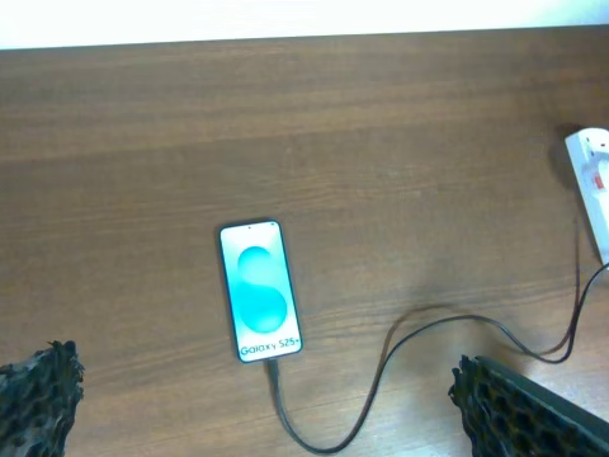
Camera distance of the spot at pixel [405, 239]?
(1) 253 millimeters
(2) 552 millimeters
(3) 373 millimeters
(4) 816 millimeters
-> (2) 552 millimeters
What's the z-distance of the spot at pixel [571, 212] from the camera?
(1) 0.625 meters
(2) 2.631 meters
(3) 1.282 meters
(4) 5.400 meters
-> (1) 0.625 meters
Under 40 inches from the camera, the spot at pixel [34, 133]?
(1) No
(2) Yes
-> (2) Yes
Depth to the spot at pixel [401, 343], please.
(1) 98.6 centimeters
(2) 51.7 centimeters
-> (2) 51.7 centimeters
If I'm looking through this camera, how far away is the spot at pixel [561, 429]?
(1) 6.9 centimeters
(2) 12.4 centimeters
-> (1) 6.9 centimeters
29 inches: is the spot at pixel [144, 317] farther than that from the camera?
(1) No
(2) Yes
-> (1) No
